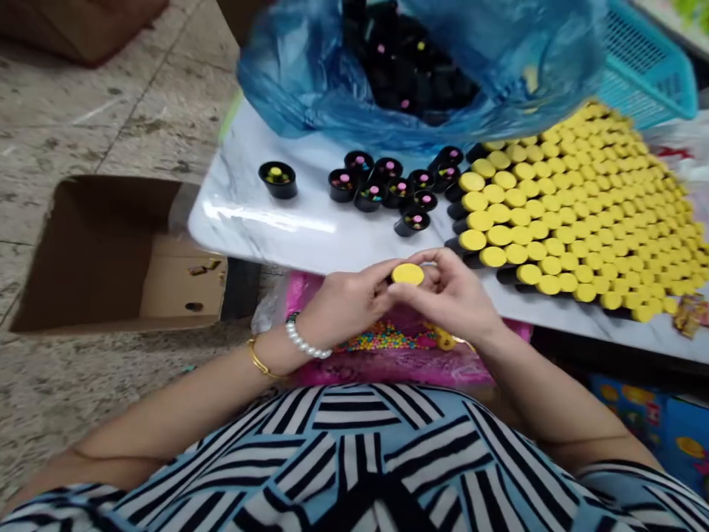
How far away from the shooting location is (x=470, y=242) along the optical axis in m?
0.248

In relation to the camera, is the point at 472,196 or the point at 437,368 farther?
the point at 437,368

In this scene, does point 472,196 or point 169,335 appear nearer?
point 472,196

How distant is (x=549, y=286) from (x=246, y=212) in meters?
0.362

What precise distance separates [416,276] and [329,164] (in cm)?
20.3

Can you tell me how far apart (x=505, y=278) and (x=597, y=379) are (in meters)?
0.753

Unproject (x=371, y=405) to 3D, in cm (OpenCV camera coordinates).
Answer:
(1.7, 16.8, 21.9)

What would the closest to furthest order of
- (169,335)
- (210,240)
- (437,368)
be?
(210,240) → (437,368) → (169,335)

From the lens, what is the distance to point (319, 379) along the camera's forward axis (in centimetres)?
31.6

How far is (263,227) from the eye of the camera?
26.6 cm

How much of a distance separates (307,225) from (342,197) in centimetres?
6.0

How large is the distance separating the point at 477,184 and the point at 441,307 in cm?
20.1

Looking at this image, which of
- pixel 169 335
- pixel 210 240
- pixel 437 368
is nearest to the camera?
pixel 210 240

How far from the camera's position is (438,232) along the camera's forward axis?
293 mm

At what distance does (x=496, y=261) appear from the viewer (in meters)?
0.248

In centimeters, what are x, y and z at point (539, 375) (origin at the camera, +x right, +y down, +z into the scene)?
(17.7, 14.0, 20.3)

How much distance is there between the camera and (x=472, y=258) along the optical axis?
28.7 centimetres

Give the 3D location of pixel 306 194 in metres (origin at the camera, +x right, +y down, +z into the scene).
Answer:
(-0.051, -0.105, 0.277)

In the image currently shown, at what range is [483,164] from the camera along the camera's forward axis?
10.55 inches

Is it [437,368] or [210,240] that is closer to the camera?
[210,240]

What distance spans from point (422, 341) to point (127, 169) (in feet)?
4.043

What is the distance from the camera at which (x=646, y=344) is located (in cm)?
31.7

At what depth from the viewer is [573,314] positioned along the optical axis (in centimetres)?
30.3
